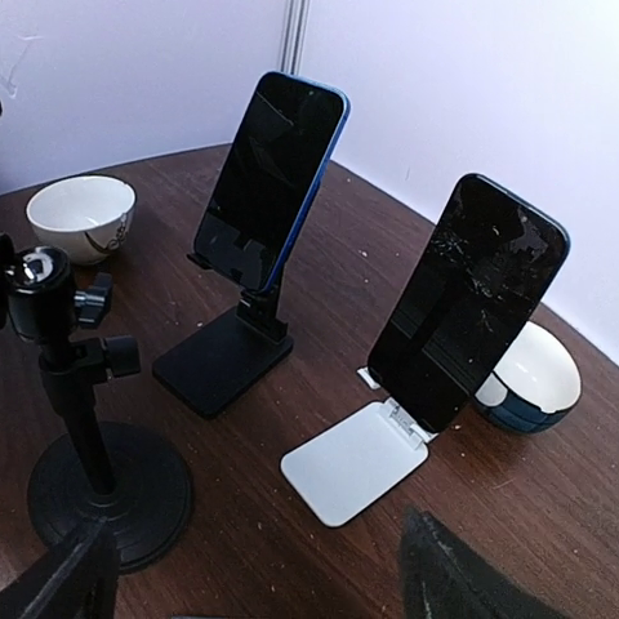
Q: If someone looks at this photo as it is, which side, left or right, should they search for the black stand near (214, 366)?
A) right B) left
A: B
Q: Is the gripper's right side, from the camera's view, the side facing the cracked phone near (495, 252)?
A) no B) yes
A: B
